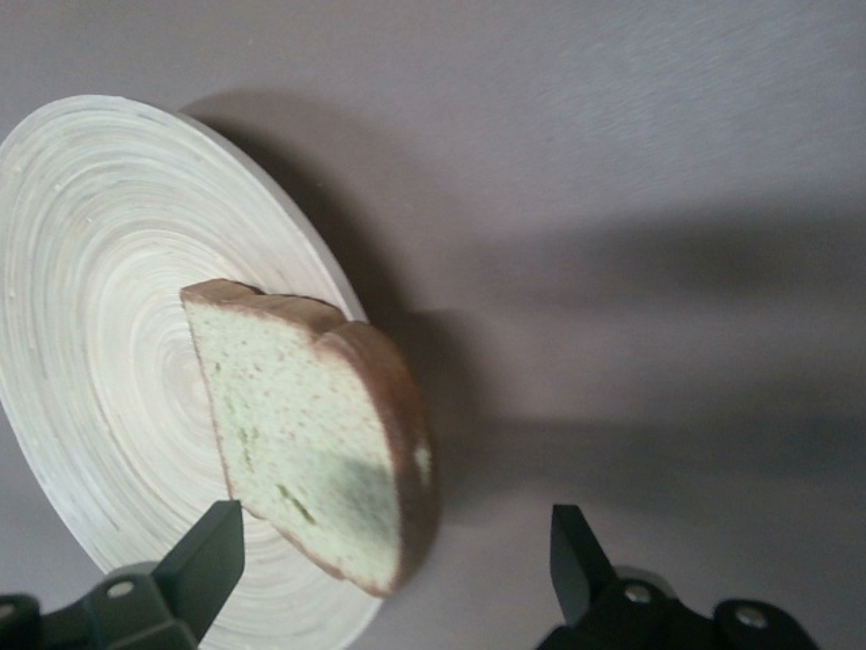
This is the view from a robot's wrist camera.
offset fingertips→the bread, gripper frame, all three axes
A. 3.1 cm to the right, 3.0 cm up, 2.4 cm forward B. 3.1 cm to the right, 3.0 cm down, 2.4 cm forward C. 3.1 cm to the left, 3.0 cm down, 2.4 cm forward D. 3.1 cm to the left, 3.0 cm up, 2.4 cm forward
D
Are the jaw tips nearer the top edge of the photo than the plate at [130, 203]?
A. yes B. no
B
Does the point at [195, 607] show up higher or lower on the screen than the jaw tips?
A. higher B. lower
B
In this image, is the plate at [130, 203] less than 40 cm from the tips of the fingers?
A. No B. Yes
B
